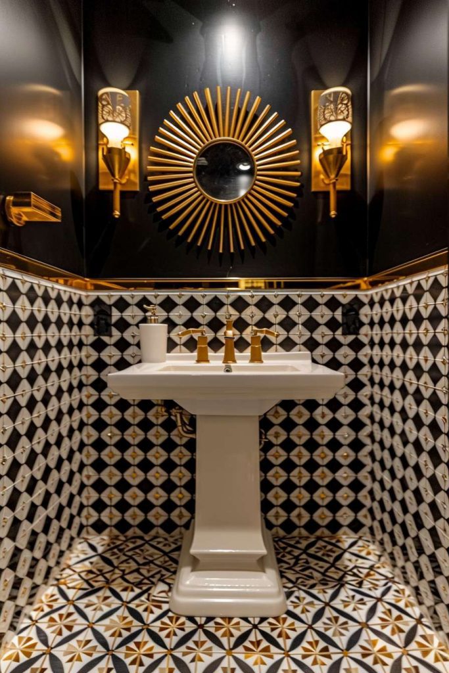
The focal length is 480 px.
- I want to know how far the wall sconce at (118,142) is from the camera. Give it in metres. Round it.
- 1.6 meters
- I want to know how far the gold sunburst mirror rays is from the camera. Give it in metres. Round it.
- 1.6 meters
- I want to know how far the white pedestal sink is from the camera. Give it in metres. Round it.
- 1.3 meters
- I want to know how far the soap dispenser pump is from the camera. Give it in metres. Round it.
- 1.5 meters
- I want to know how far the spot at pixel (215,291) is from the camera. Give it in metres. Round it.
- 1.6 meters
- I want to know how far the spot at pixel (83,370) is from the camera. Give it in metres. Round it.
- 1.7 meters
